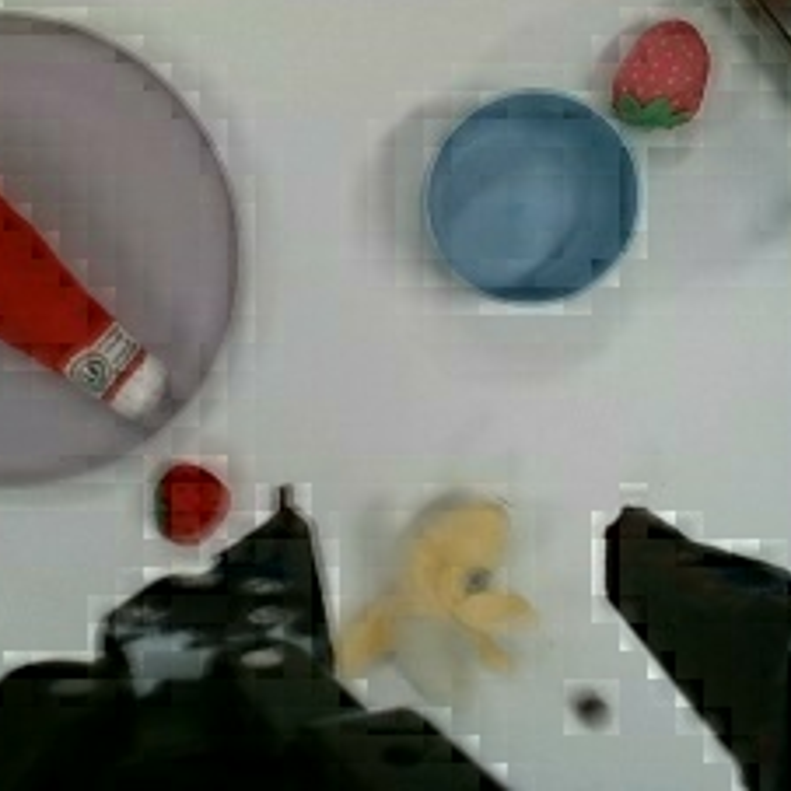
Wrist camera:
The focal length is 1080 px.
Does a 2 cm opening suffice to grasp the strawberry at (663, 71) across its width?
No
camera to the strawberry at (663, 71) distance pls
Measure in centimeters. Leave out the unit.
56.4
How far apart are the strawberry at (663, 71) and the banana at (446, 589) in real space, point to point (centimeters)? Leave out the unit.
29.9
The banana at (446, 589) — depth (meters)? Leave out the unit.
0.595
